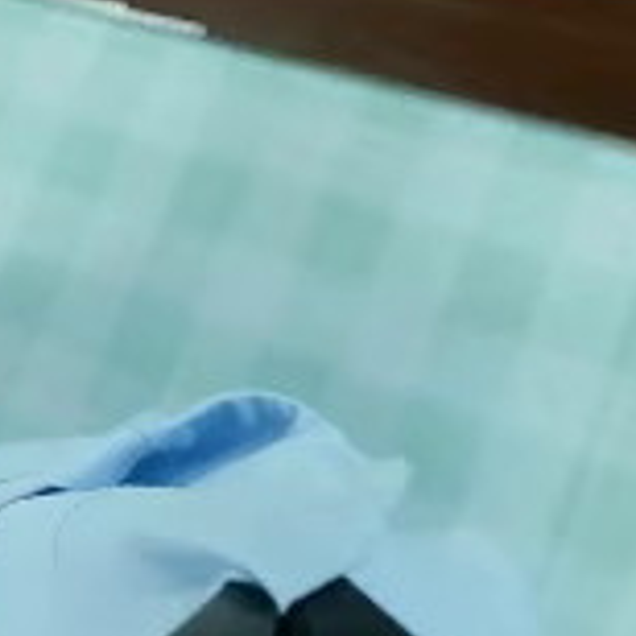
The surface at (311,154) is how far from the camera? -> 49.5 cm.
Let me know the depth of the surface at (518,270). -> 45.2 cm.
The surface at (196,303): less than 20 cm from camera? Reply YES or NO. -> NO.
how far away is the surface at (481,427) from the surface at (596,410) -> 5.1 cm.
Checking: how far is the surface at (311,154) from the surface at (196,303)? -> 9.7 cm.
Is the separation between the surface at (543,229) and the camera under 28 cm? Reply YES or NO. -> NO.
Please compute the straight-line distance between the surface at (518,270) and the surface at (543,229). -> 2.3 cm.
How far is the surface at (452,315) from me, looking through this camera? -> 45.3 cm.
